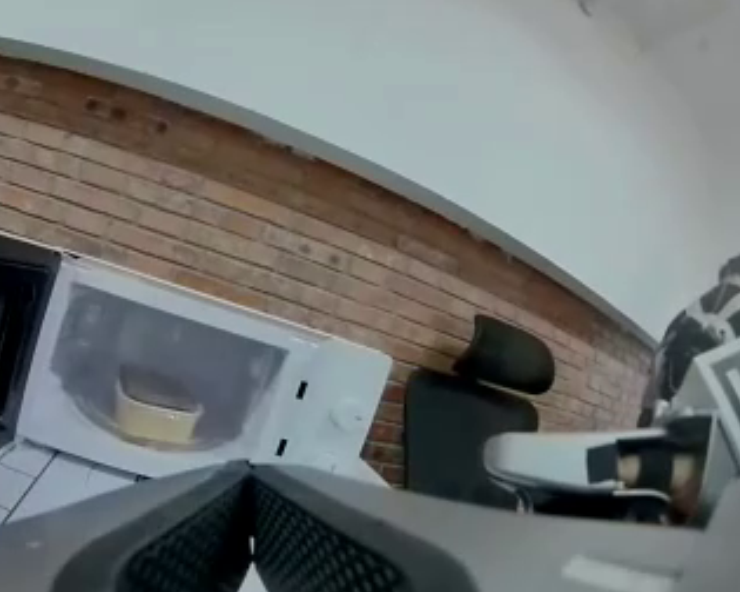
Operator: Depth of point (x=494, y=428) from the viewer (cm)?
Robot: Close to 107.0 centimeters.
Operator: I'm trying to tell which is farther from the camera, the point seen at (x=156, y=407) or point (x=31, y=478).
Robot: The point seen at (x=156, y=407) is more distant.
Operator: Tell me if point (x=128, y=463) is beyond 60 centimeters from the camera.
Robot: No.
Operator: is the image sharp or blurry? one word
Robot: Blurry
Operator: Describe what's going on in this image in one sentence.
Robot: A tilted wide-angle view past a gripper's dark fingers shows a white box-shaped appliance with its door open, a black chair with a headrest, and a brick wall with a pale surface above it.
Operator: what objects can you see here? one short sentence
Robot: A white microwave-like appliance with a yellowish container in it, a black office chair, a brick wall and dark gripper fingers.
